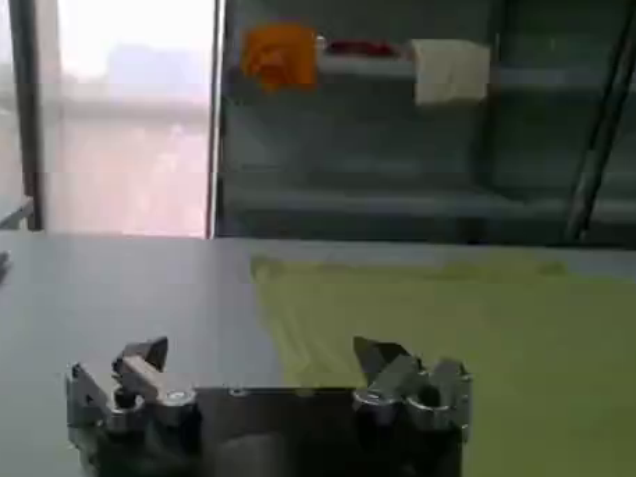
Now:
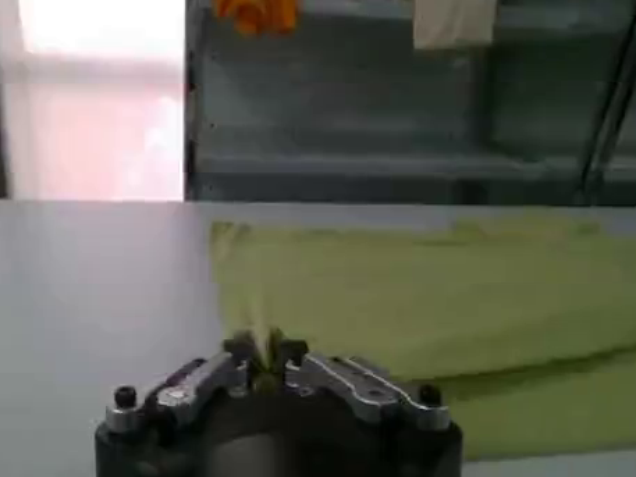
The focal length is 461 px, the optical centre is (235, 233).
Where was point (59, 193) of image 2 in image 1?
[90, 222]
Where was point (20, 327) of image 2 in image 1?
[130, 332]
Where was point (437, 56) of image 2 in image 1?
[440, 104]
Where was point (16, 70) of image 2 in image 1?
[57, 110]
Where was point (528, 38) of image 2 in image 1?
[521, 91]
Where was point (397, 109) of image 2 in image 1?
[403, 151]
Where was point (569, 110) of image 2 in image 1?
[558, 157]
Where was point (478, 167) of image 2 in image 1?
[476, 207]
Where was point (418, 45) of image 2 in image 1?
[420, 101]
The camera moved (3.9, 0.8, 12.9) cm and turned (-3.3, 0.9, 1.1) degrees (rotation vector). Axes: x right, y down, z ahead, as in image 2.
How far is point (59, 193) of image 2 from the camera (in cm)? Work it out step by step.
Match in image 1: (90, 222)
Lens distortion: small
Without the rotation = (90, 222) rotated by (3.3, -0.9, -1.1) degrees = (81, 198)
Disparity in x = 81 - 59 = 22 px
Pixels from centre = 81 - 235 = -154 px
Depth = (focal length * move right - pixels from centre * move ahead) / disparity = (461 * 3.9 - (-154) * 12.9) / 22 = (1797.9 - (-1986.6)) / 22 = 3784.5 / 22 = 172.0 cm
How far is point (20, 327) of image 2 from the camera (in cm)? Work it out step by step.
Match in image 1: (130, 332)
Lens distortion: small
Without the rotation = (130, 332) rotated by (3.3, -0.9, -1.1) degrees = (125, 307)
Disparity in x = 125 - 20 = 105 px
Pixels from centre = 125 - 235 = -110 px
Depth = (focal length * move right - pixels from centre * move ahead) / disparity = (461 * 3.9 - (-110) * 12.9) / 105 = (1797.9 - (-1419)) / 105 = 3216.9 / 105 = 30.6 cm
